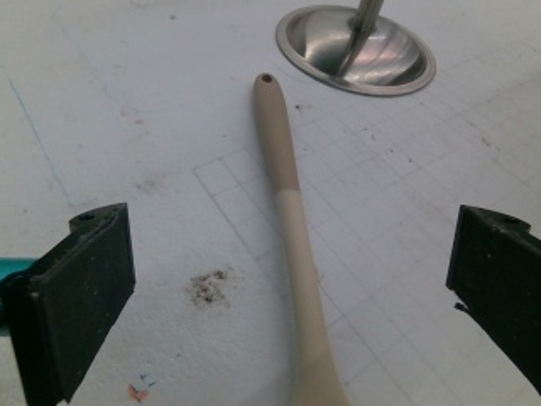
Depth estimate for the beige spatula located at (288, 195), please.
21.6 centimetres.
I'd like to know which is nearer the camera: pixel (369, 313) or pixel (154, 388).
Pixel (154, 388).
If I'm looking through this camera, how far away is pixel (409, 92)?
30.9 centimetres.
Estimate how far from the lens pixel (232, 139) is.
24.5 centimetres.
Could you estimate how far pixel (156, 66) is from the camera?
28.2 centimetres.
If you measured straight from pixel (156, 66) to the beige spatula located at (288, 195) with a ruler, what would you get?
15.7 centimetres.
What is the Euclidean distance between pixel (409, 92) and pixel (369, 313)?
20.3 centimetres.
